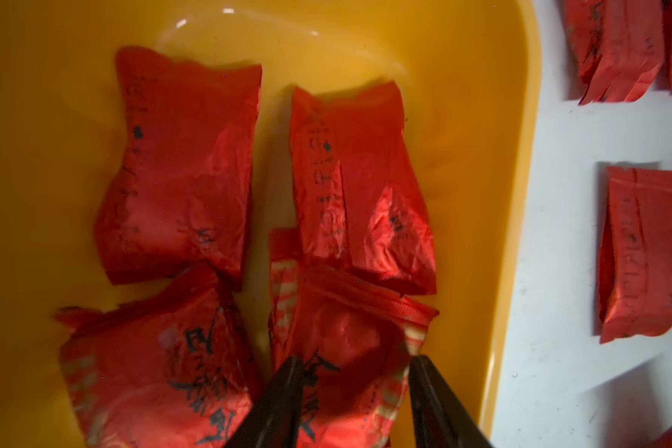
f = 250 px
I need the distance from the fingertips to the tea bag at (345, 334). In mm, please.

approx. 13 millimeters

